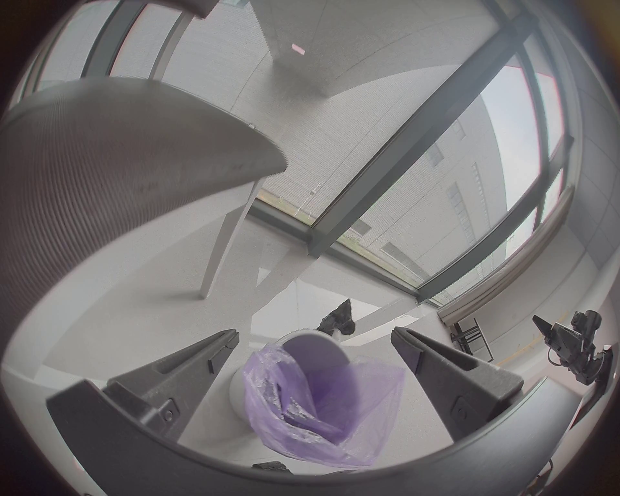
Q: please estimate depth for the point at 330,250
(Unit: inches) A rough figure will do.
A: 37 in, roughly.
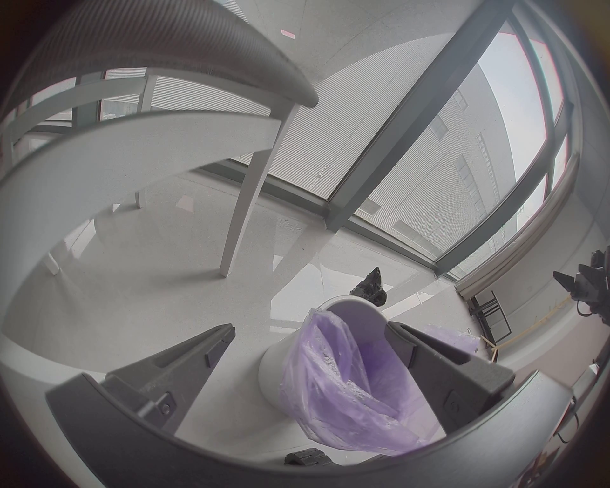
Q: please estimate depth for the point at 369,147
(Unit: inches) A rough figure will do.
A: 25 in, roughly.
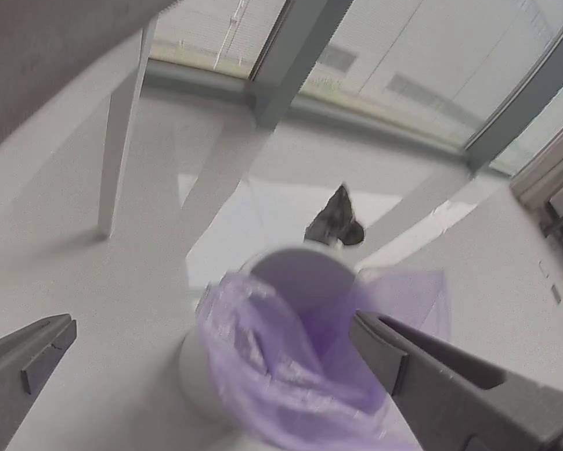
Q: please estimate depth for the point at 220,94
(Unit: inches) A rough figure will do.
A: 31 in, roughly.
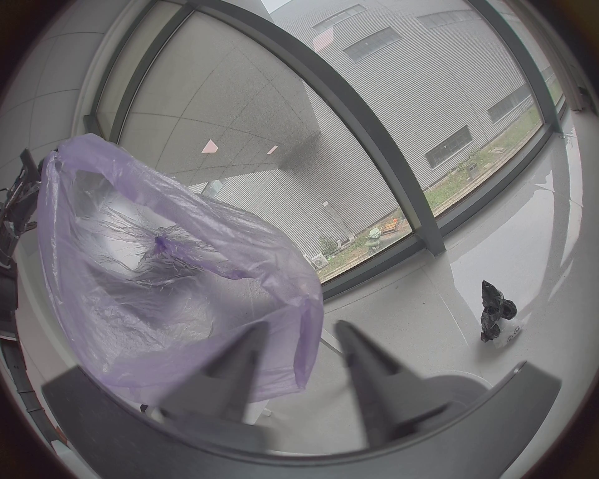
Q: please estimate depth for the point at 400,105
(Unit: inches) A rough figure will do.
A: 18 in, roughly.
